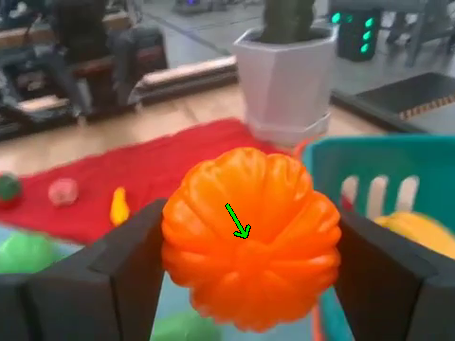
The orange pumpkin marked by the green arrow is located 3 centimeters from the end effector's fingertips.
